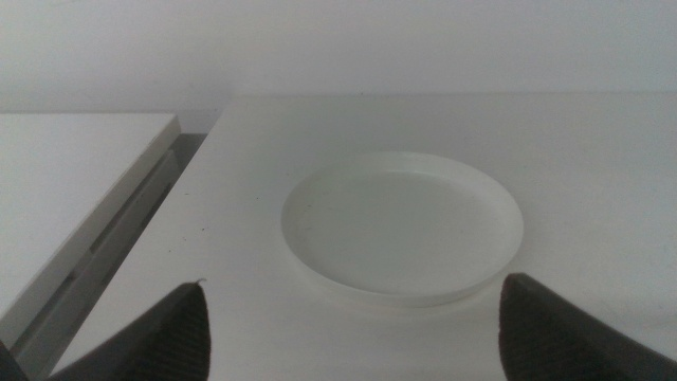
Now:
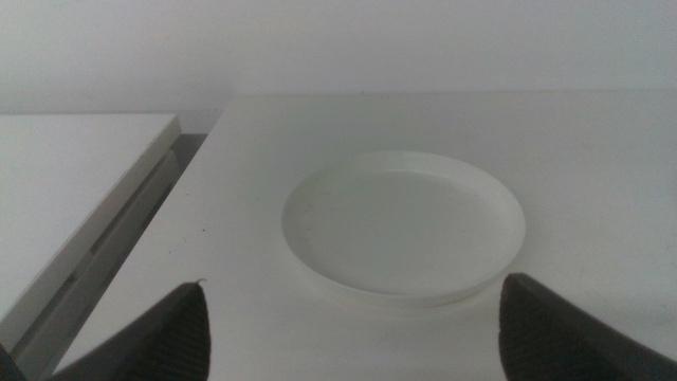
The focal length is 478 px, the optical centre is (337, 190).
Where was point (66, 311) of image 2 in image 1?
[65, 310]
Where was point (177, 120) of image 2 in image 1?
[176, 119]
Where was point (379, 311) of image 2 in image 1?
[378, 311]
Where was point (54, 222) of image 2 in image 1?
[54, 221]
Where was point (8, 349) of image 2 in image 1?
[8, 346]
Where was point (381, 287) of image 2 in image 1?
[380, 287]
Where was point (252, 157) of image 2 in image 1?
[251, 157]
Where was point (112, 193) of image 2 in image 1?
[112, 192]
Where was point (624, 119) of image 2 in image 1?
[622, 121]
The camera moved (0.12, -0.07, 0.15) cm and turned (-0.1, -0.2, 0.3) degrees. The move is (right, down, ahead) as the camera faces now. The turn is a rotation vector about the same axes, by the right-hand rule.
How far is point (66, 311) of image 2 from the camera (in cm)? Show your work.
Same point in image 1: (65, 310)
Lens distortion: small
With the camera's turn undone = (65, 310) rotated by (0.1, 0.2, -0.3) degrees = (68, 310)
Shift in x = 68 - 66 = 2 px, too small to triangulate
Depth ≈ 36.6 cm
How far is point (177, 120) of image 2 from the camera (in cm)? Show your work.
Same point in image 1: (176, 119)
Lens distortion: small
With the camera's turn undone = (176, 119) rotated by (0.1, 0.2, -0.3) degrees = (177, 119)
Shift in y = 119 - 120 = -1 px, too small to triangulate
Depth ≈ 59.0 cm
